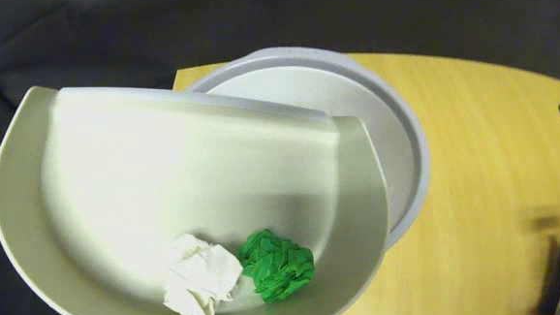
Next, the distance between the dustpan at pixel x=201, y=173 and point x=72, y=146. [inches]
2.9 inches
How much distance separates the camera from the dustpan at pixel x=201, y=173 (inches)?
6.3 inches
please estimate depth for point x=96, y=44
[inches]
16.3 inches
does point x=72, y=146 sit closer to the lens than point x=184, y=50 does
Yes
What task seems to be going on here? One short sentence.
Crumpled paper is being tipped from a dustpan-like scoop into a round container.
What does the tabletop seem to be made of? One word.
Wood
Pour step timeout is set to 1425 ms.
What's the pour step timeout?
1425 ms
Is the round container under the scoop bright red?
No, it's grey.
